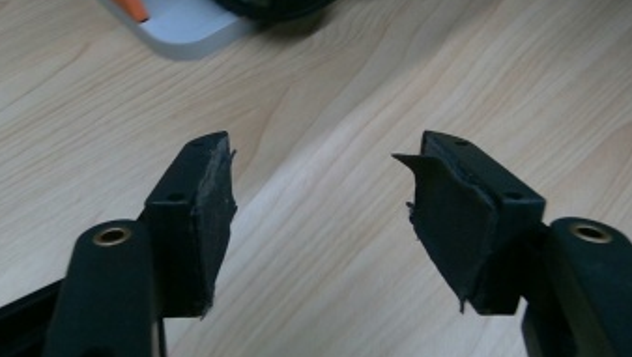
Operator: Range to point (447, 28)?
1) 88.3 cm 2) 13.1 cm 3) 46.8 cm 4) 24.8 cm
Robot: 4
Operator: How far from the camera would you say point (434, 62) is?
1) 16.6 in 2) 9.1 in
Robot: 2
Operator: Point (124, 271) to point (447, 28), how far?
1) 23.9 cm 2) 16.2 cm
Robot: 1
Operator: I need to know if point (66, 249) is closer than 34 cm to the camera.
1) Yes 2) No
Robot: 1
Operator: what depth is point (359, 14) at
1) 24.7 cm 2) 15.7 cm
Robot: 1
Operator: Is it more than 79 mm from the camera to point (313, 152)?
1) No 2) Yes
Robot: 2
